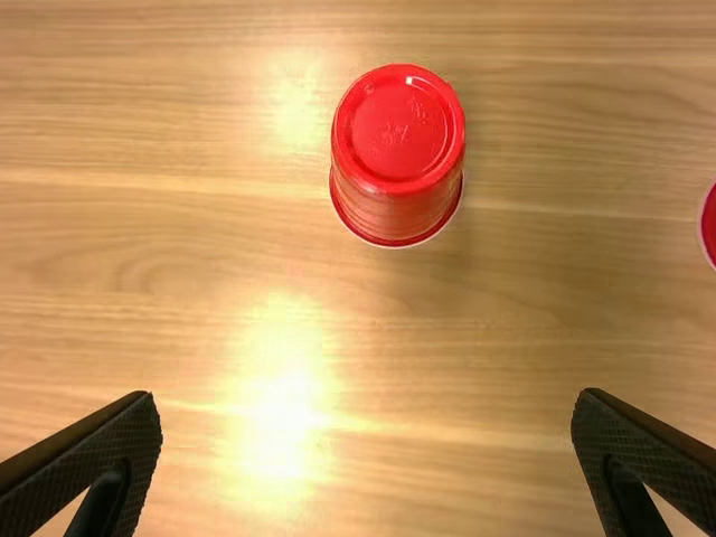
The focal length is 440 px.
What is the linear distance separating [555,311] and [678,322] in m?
0.084

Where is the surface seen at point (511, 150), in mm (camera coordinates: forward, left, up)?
(308, -106, 82)

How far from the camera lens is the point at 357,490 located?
311 mm

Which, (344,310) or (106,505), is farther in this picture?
(344,310)

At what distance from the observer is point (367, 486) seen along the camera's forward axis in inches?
12.24

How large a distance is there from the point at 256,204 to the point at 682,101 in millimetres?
308

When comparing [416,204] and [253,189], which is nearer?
[416,204]

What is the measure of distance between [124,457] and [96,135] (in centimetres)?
33.0

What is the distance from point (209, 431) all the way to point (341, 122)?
243mm

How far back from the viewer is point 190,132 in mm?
322

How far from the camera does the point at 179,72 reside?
0.323 m

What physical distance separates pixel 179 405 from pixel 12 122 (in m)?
0.251

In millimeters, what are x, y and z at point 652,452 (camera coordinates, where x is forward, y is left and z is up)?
(64, -43, -27)

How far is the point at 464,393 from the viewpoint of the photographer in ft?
1.010

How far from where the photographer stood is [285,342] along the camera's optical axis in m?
0.316

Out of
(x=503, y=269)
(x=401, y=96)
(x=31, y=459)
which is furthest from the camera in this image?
(x=503, y=269)

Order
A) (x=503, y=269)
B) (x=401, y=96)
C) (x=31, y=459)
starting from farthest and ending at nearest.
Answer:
(x=503, y=269) → (x=401, y=96) → (x=31, y=459)

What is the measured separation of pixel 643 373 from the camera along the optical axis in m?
0.300

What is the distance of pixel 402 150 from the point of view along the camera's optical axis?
0.662ft

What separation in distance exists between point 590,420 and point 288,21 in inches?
13.07

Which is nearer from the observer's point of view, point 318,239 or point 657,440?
point 657,440

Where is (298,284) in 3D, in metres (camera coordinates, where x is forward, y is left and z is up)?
(0.316, 0.046, -0.013)

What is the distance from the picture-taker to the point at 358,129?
203 mm
